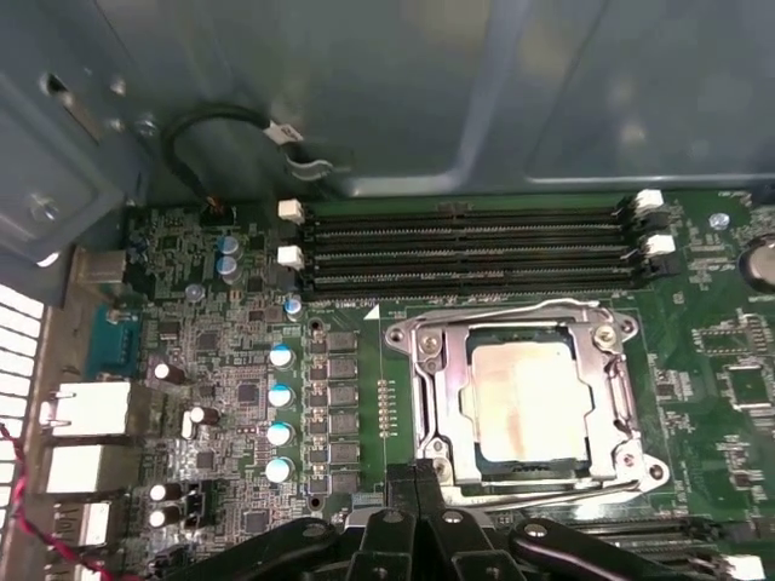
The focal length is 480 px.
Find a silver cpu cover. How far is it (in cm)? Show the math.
Location: (534, 400)
Endpoints: (414, 416), (632, 396)
Size in the image = √((632 - 414)² + (416 - 396)²) = 219 px
Physical size ≈ 8.3 cm
Distance = focal length × physical size / size in the image = 480 × 8.3 / 219 = 18.2 cm
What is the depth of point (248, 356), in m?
0.189
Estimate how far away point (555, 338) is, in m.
0.189
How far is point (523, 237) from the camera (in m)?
0.204
